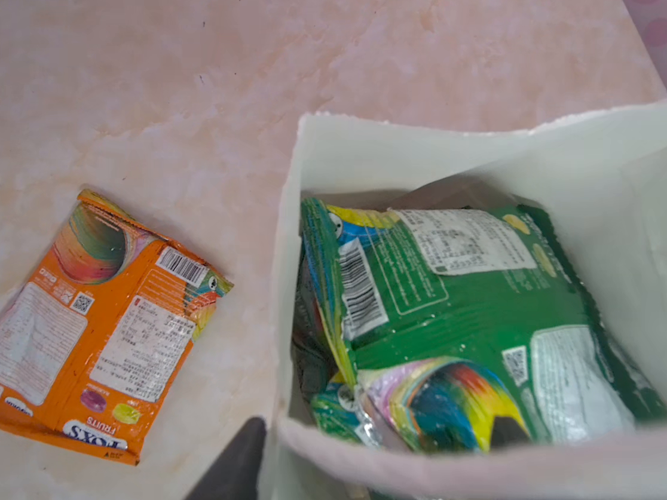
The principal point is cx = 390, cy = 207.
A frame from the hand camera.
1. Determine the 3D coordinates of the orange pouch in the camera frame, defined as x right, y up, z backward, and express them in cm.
[-21.4, -10.8, -27.8]
